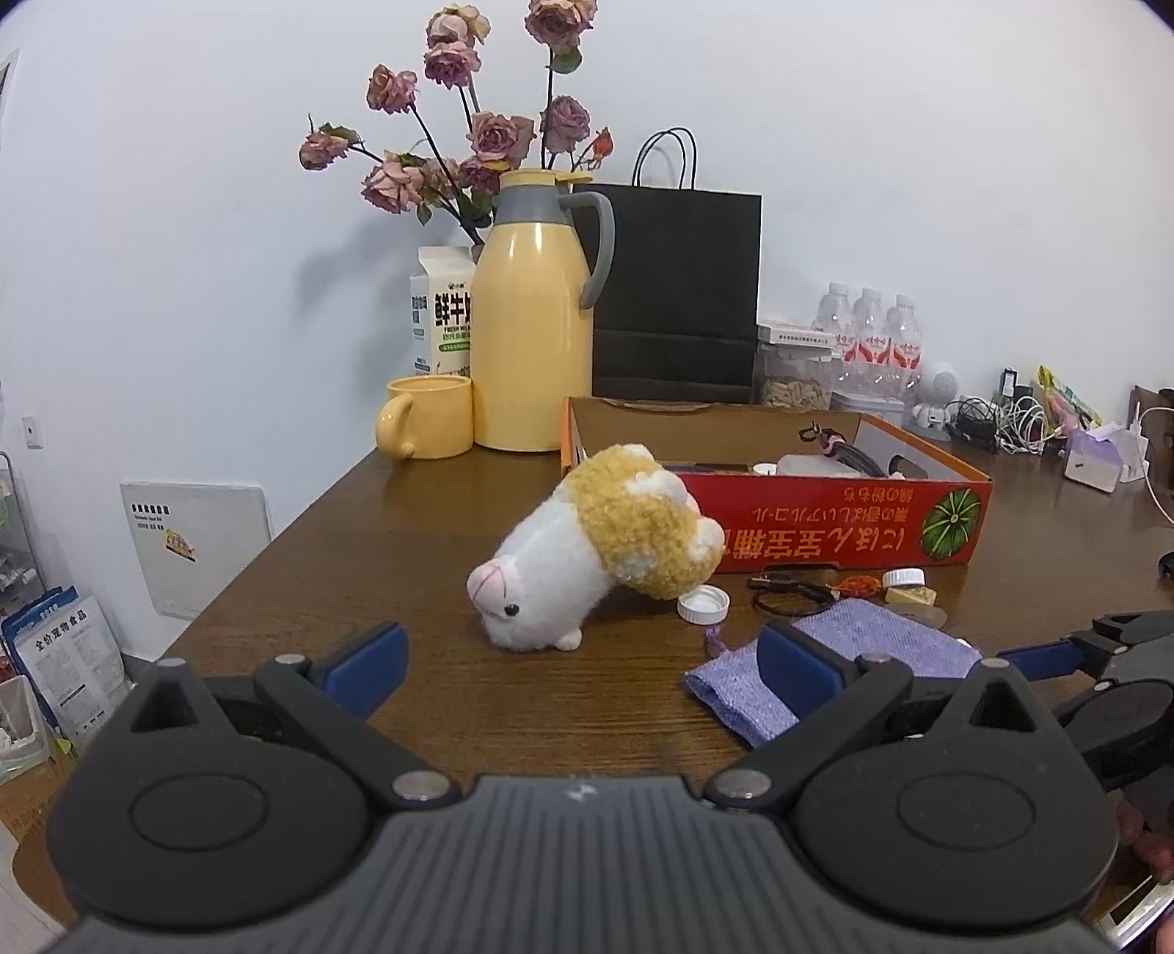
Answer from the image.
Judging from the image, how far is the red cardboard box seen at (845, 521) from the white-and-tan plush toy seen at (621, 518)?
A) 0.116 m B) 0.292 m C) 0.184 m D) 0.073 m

C

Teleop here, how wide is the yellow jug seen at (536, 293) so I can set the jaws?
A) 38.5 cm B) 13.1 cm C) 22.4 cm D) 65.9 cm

B

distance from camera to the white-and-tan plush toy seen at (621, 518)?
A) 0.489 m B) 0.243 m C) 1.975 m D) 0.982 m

B

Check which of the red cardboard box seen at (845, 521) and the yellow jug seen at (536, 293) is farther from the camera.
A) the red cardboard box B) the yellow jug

B

